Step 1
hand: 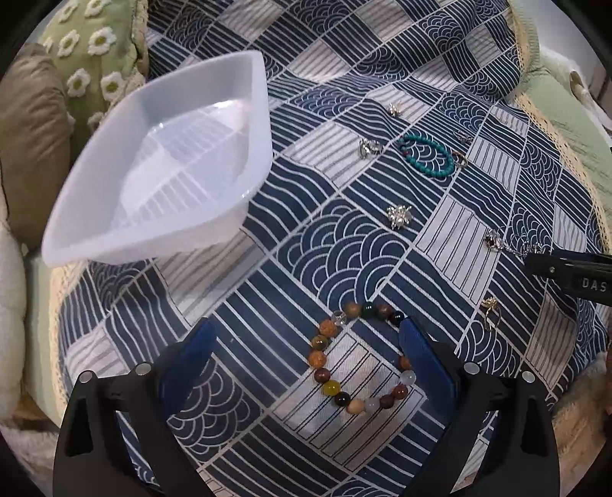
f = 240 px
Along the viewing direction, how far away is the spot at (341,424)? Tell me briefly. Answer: Maybe 12.0 centimeters.
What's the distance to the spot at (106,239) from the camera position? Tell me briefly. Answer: Depth: 9.8 centimeters.
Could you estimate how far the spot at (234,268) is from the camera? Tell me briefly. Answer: 16.2 centimeters.
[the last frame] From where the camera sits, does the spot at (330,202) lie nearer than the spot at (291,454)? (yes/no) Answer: no
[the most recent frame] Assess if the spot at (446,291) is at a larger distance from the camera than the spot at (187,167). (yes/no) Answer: no
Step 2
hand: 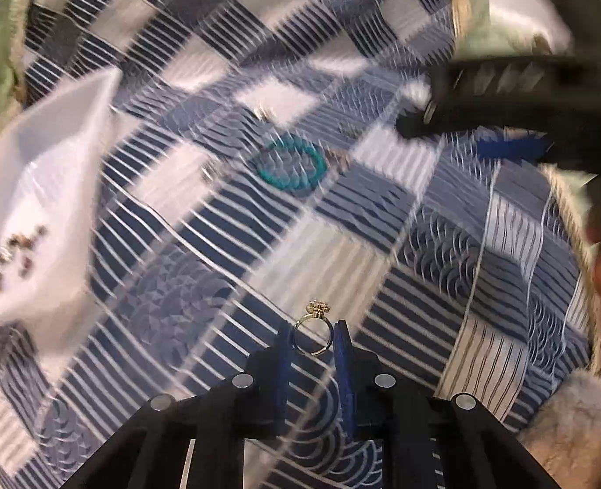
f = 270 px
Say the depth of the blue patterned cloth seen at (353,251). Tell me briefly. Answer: Maybe 19.0 centimeters.
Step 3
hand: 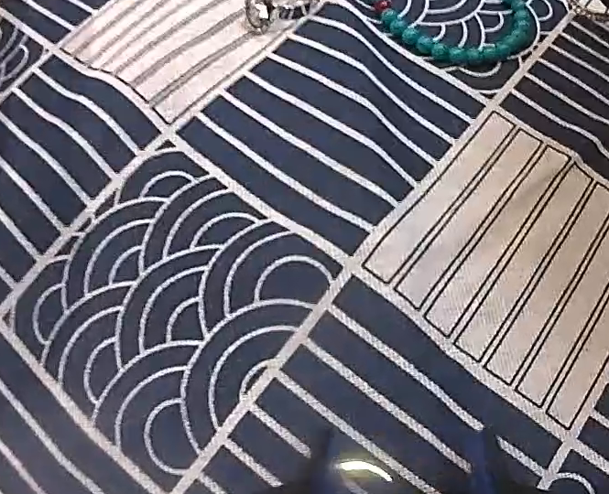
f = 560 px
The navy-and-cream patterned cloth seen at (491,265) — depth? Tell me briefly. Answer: I'd estimate 15.0 centimeters.
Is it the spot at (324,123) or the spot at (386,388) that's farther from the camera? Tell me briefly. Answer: The spot at (324,123) is the more distant one.
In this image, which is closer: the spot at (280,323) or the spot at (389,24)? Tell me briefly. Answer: The spot at (280,323) is closer.
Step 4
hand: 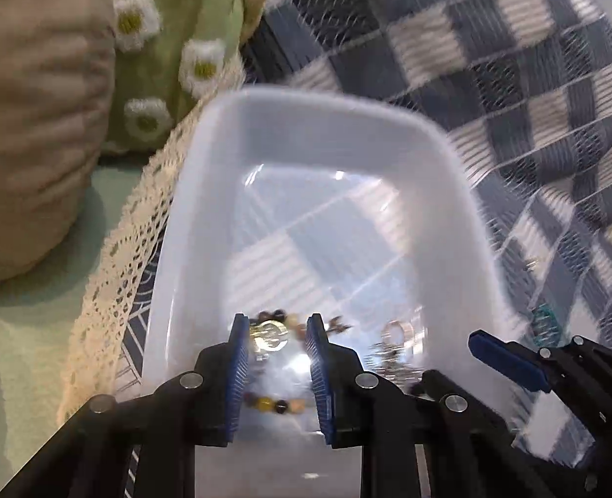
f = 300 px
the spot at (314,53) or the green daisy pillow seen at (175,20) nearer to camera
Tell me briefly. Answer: The green daisy pillow seen at (175,20), by the look of it.
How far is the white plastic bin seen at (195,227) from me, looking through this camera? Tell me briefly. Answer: About 16.1 centimeters.
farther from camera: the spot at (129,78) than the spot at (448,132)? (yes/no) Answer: no
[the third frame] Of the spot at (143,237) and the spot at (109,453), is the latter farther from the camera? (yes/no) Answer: no
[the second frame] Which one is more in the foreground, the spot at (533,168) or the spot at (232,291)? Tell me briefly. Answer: That would be the spot at (232,291).
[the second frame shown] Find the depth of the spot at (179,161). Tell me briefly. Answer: I'd estimate 22.0 centimeters.
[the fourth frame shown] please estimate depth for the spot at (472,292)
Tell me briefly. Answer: Around 19.1 centimeters.
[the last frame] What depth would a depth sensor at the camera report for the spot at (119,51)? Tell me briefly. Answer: Somewhere near 15.0 centimeters.
